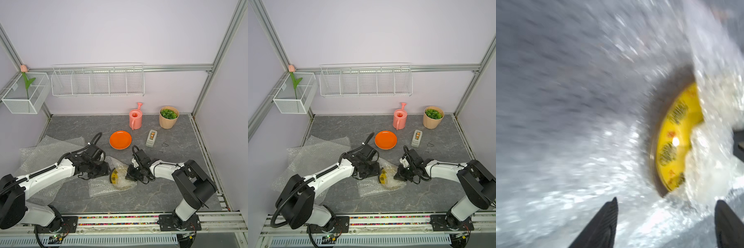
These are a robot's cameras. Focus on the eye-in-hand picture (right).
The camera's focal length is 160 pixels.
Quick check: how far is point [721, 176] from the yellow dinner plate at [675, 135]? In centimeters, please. ~6.7 cm
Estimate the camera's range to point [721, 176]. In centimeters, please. Roughly 15.7 cm from the viewpoint.
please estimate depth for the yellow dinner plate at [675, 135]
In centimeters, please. I'd say 15.5 cm.
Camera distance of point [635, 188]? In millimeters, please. The camera is 174 mm from point [635, 188].
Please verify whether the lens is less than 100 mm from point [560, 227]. no
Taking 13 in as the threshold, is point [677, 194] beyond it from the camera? no
